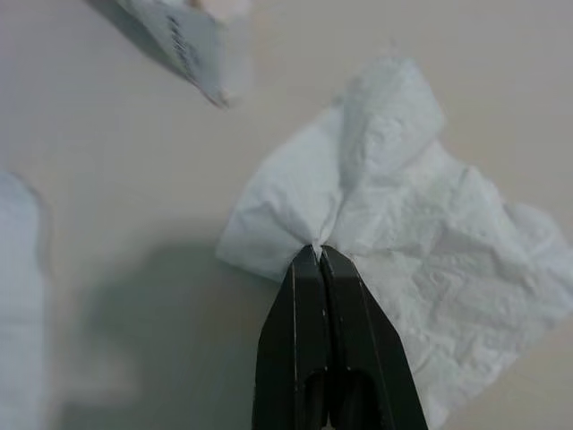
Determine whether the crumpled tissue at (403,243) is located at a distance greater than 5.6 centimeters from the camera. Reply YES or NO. YES
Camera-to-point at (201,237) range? The z-distance from the camera to the point at (201,237) is 10.7 centimeters.
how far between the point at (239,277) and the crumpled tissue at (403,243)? The point at (239,277) and the crumpled tissue at (403,243) sit about 4.7 centimeters from each other.
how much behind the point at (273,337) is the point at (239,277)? How much farther the point at (239,277) is than the point at (273,337) from the camera: 3.3 centimeters.
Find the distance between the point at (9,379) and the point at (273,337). From the point at (9,379) to the point at (273,337) it is 8.9 centimeters.
